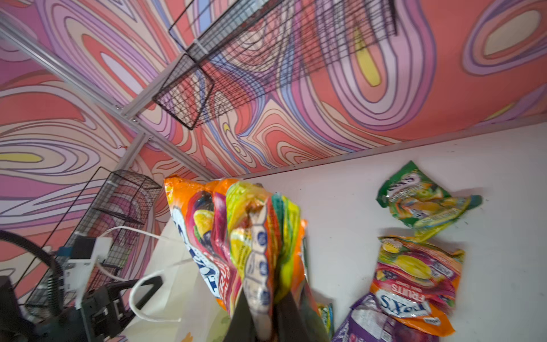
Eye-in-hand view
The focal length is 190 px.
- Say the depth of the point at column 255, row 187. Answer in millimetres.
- 90 millimetres
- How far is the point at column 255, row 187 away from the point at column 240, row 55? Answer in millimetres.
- 452 millimetres
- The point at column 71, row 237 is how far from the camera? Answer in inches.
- 21.2 inches
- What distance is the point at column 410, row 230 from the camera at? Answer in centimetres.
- 40.2 centimetres
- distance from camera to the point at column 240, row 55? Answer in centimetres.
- 45.4 centimetres
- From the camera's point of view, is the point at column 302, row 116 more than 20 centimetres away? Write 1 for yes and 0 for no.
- 1
